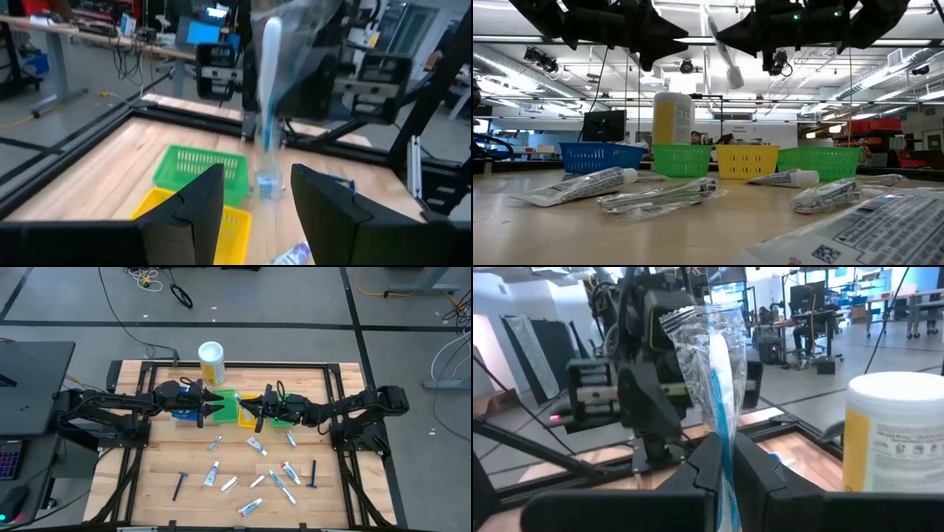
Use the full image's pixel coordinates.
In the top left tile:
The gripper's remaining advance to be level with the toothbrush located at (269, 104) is 2.0 in.
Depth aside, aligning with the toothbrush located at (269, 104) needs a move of 0.4 in right and 0.9 in up.
